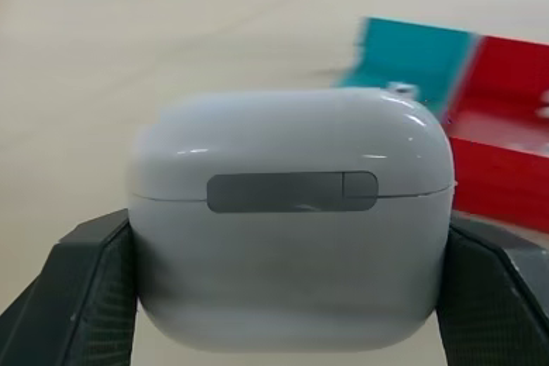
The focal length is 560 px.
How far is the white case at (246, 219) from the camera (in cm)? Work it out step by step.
Physical size ≈ 5.0 cm
Edge pixels: (130, 219), (448, 219)
Size in the image = 448 − 130 = 318 px
Depth = focal length × physical size ÷ size in the image = 560 × 5.0 ÷ 318 = 8.8 cm
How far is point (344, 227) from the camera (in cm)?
8.4
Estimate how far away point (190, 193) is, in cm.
8.5
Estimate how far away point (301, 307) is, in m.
0.089
